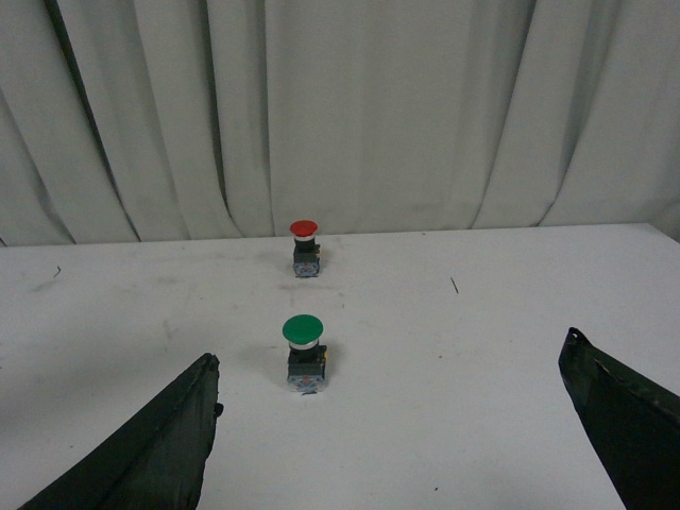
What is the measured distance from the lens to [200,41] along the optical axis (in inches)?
20.89

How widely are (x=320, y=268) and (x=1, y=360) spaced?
39.7 cm

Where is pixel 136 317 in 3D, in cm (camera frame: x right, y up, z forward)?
(-26.0, -7.3, 53.7)

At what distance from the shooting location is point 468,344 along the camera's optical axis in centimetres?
48.0

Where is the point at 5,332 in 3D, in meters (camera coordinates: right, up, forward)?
(-0.413, -0.089, 0.517)

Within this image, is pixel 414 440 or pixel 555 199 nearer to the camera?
pixel 414 440

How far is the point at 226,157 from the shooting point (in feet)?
2.001

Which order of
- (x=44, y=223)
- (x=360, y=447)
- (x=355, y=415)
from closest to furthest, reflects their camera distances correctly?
(x=360, y=447) → (x=355, y=415) → (x=44, y=223)

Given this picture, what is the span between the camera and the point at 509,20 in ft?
1.740

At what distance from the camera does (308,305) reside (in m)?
0.549

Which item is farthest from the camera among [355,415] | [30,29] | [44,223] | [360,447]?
[44,223]

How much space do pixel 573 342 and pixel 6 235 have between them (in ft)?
2.761

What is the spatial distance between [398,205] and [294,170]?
17.4cm

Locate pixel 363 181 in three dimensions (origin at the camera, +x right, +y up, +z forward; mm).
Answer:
(35, 121, 648)

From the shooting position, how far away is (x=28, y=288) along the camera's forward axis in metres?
0.595

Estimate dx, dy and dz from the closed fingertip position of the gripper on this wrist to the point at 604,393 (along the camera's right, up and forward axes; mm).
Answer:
(47, -5, -14)

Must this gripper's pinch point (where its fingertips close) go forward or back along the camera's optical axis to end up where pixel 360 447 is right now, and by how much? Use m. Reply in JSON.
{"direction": "forward", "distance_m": 0.271}

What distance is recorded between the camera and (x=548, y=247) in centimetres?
66.2

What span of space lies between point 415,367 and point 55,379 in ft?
1.265

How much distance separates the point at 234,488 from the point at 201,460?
297mm

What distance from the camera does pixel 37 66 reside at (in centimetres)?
53.5

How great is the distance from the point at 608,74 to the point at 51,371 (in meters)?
0.774

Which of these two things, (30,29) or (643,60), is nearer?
(30,29)

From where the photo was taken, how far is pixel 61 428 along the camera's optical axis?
15.54 inches

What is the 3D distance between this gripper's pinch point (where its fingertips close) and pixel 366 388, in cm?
34.6

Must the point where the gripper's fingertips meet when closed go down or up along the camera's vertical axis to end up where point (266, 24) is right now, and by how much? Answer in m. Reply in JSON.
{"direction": "up", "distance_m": 0.313}

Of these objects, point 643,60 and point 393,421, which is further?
point 643,60
